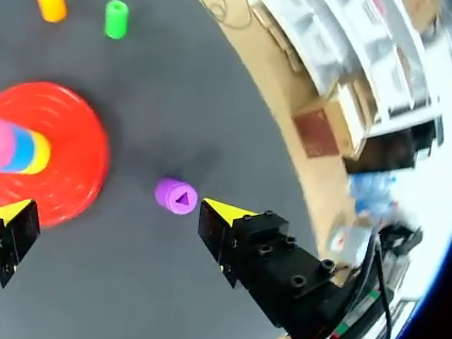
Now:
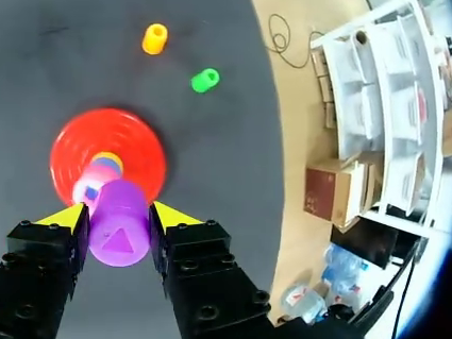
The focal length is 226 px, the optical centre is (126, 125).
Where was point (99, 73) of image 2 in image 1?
[9, 58]
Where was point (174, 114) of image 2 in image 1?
[97, 67]
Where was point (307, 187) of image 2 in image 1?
[302, 135]
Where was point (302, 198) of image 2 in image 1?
[302, 147]
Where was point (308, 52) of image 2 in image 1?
[249, 10]
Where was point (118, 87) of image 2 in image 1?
[30, 63]
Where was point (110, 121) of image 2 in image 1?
[23, 95]
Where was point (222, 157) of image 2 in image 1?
[174, 96]
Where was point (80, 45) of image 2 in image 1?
out of view
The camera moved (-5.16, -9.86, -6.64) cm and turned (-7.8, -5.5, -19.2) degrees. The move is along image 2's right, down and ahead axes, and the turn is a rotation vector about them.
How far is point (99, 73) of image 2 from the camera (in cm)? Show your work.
Match in image 1: (9, 58)
Lens distortion: too large to triangulate
Depth ≈ 34.0 cm
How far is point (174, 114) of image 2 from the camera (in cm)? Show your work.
Match in image 1: (97, 67)
Lens distortion: small
With the camera's turn undone = (97, 67) rotated by (7.8, 5.5, 19.2) degrees = (144, 31)
Parallax in y = 31 − 114 = -83 px
Pixels from centre = 31 − 125 = -94 px
Depth = (focal length × move down − pixels from centre × move ahead) / parallax = (226 × (-9.86) − (-94) × (-6.64)) / (-83) = (-2228.36 − 624.16) / (-83) = -2852.52 / (-83) = 34.4 cm
